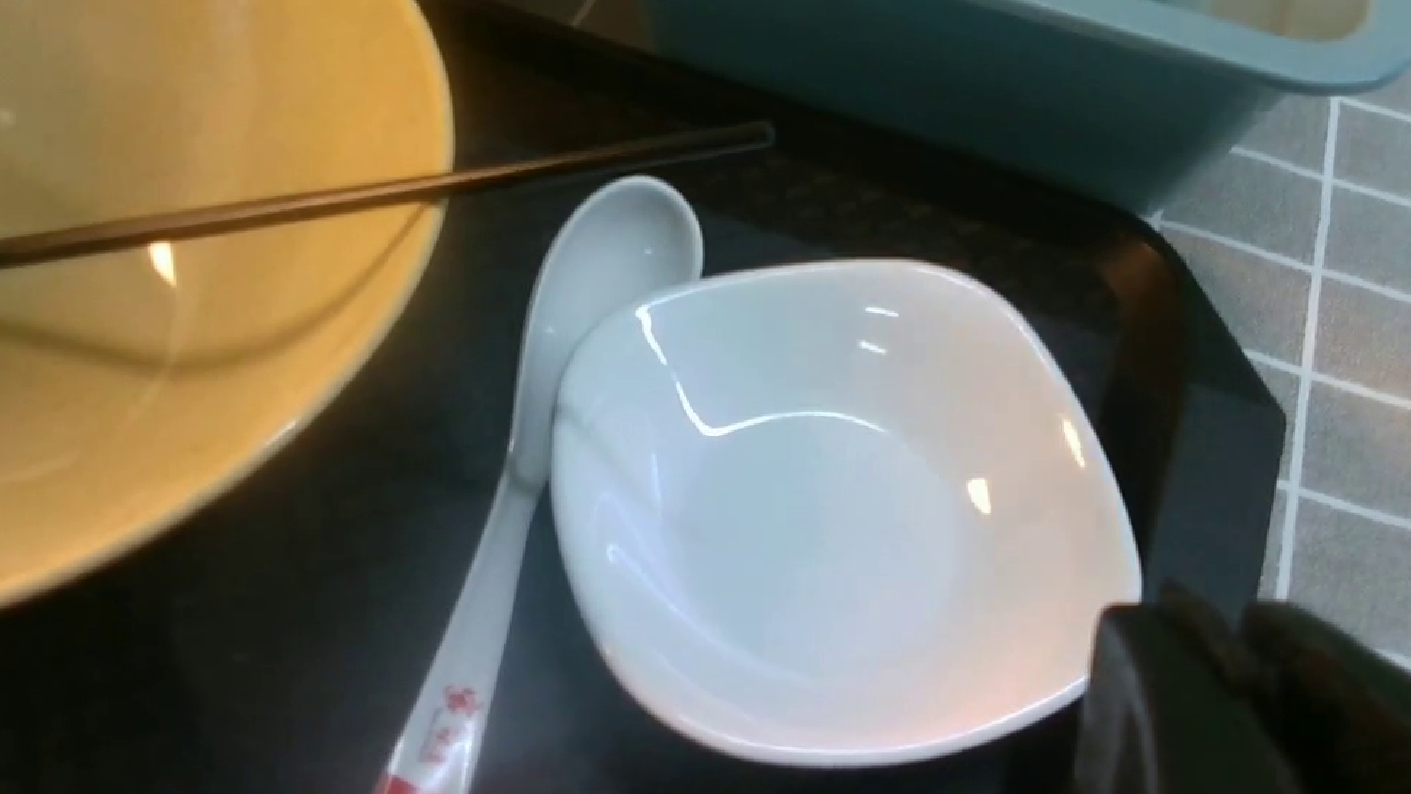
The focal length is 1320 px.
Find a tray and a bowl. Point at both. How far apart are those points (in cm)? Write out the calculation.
Tray: pixel (153, 714), depth ≈ 29.0 cm
Bowl: pixel (845, 532), depth ≈ 31.9 cm
Gap in the image plane ≈ 15.8 cm
Depth gap = 31.9 − 29.0 = 2.9 cm
Straight-line distance = √(gap in the image plane² + depth gap²) = √(15.8² + 2.9²) = 16.1 cm
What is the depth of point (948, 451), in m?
0.33
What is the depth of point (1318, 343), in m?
0.38
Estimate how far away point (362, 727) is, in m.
0.29
